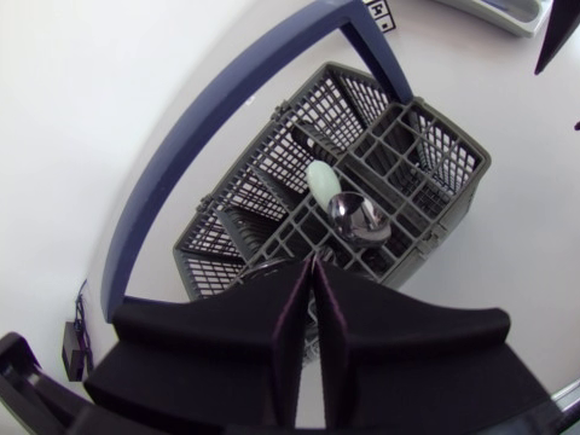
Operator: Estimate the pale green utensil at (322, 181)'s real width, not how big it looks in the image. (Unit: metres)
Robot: Around 0.017 m across.
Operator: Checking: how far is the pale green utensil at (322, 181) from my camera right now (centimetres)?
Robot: I'd estimate 12.0 cm.
